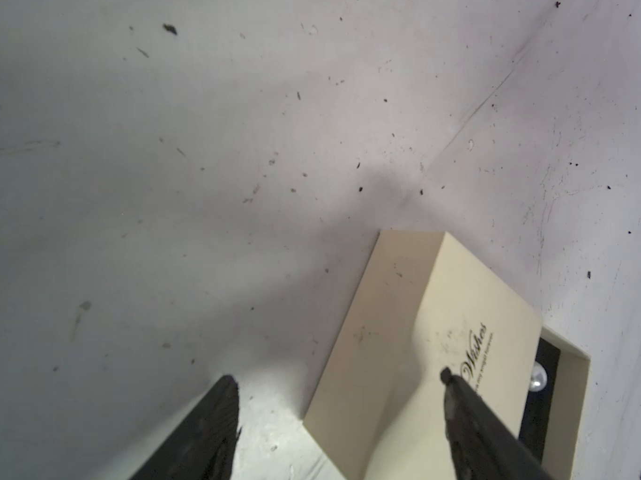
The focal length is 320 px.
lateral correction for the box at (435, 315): Right by 3.0 centimetres.
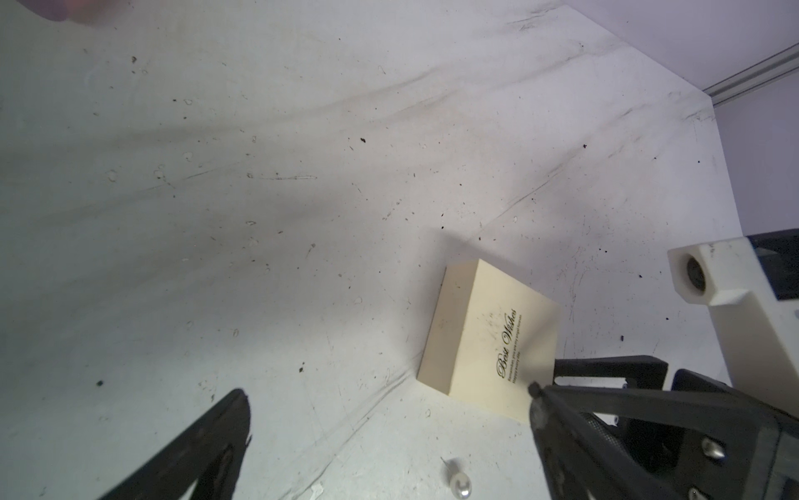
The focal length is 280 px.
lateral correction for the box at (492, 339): Right by 6.1 centimetres.
